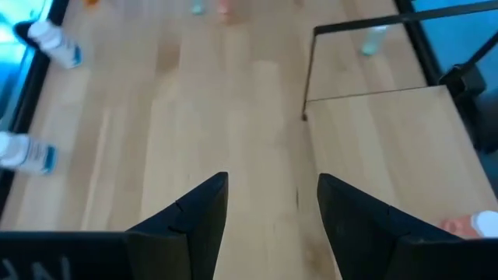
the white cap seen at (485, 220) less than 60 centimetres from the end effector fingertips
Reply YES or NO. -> YES
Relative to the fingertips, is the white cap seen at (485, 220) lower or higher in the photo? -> lower
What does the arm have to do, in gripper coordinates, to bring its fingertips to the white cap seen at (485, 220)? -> 20.6 centimetres to the right, 9.2 centimetres down, 9.7 centimetres forward
